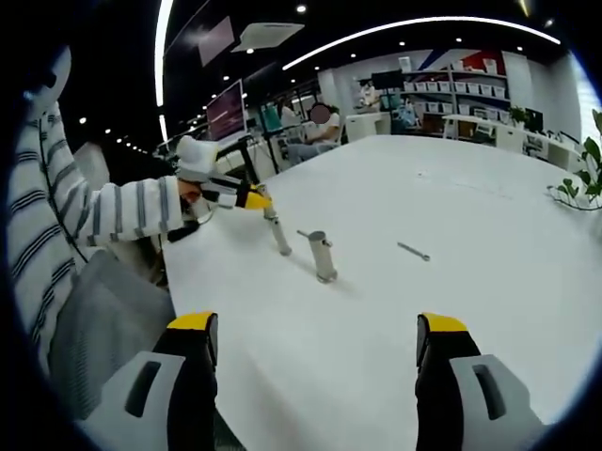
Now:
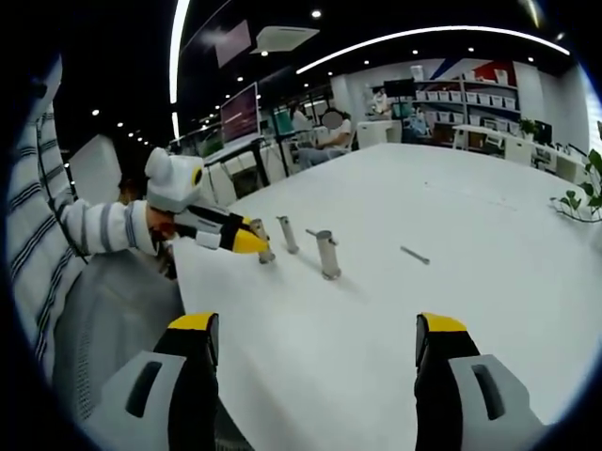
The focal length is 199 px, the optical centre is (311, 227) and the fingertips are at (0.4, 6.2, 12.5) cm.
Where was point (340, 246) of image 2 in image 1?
[333, 247]
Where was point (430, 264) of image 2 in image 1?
[429, 260]
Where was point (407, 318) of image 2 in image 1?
[406, 317]
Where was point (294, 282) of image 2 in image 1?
[289, 284]
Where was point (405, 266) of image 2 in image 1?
[403, 263]
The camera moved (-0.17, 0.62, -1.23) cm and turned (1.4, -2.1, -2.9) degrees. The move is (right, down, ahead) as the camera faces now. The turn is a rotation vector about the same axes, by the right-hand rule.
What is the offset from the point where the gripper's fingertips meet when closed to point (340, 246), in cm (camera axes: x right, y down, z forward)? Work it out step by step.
Match in image 1: (333, 247)
Lens distortion: small
Without the rotation = (333, 247) rotated by (-1.4, 2.1, 2.9) degrees = (339, 253)
Parallax in y = 253 − 246 = 7 px, too small to triangulate
Estimated depth ≈ 31.3 cm
Right of the camera = (x − centre x) × depth ÷ focal length = (340 − 311) × 31.3 ÷ 199 = 4.6 cm
Down from the camera = (y − centre y) × depth ÷ focal length = (246 − 227) × 31.3 ÷ 199 = 3.0 cm
From the fingertips = (right, down, depth) − fingertips = (4.6, 3.0, 31.3) − (0.4, 6.2, 12.5) = (4.2, -3.2, 18.8) cm
Between the fingers? no
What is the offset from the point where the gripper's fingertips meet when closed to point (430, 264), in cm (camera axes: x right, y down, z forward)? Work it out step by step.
Match in image 1: (429, 260)
Lens distortion: too large to triangulate
Estimated depth ≈ 23.2 cm
Right of the camera ≈ 16.2 cm
Down from the camera ≈ 5.0 cm
From the fingertips = (right, down, depth) − fingertips = (16.2, 5.0, 23.2) − (0.4, 6.2, 12.5) = (15.8, -1.2, 10.7) cm
Between the fingers? no
